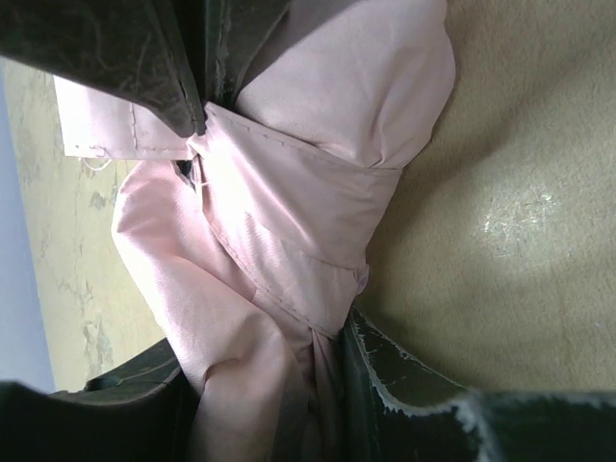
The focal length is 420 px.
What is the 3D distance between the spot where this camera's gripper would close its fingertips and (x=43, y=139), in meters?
0.44

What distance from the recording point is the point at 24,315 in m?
0.54

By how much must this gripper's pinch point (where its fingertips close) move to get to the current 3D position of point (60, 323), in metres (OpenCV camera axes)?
(-0.280, 0.082, 0.329)

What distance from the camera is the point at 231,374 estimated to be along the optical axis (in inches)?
3.06

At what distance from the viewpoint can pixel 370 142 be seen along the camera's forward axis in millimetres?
107

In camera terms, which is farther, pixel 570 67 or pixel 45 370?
pixel 45 370

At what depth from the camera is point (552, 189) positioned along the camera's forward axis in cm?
10.4

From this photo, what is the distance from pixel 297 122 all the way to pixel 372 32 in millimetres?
27

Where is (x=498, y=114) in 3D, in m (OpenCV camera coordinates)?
(0.051, -0.032, 0.112)

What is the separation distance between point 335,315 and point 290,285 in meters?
0.02

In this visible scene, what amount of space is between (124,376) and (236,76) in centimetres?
6.8

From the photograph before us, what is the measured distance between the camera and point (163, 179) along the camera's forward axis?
0.394 feet

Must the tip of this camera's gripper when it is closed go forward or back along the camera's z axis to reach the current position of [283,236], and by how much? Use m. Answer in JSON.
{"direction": "back", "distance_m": 0.041}

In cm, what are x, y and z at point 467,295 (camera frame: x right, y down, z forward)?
(4.7, 1.9, 12.2)

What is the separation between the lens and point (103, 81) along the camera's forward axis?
0.204 ft

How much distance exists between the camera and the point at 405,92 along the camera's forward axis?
0.351ft

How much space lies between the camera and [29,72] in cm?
48.2

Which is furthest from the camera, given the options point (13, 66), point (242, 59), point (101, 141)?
point (13, 66)

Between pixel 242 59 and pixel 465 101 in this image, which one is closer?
pixel 242 59

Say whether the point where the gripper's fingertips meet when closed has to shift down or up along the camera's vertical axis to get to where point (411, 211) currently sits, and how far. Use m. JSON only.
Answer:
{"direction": "up", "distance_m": 0.031}

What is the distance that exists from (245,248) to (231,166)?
0.02 metres

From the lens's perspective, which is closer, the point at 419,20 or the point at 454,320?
the point at 419,20

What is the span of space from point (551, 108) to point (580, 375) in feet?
0.22

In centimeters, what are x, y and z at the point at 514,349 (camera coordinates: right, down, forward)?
(5.7, 3.3, 11.4)

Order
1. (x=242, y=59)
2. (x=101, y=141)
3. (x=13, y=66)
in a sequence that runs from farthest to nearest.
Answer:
(x=13, y=66)
(x=101, y=141)
(x=242, y=59)

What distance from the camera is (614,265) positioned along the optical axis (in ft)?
0.32
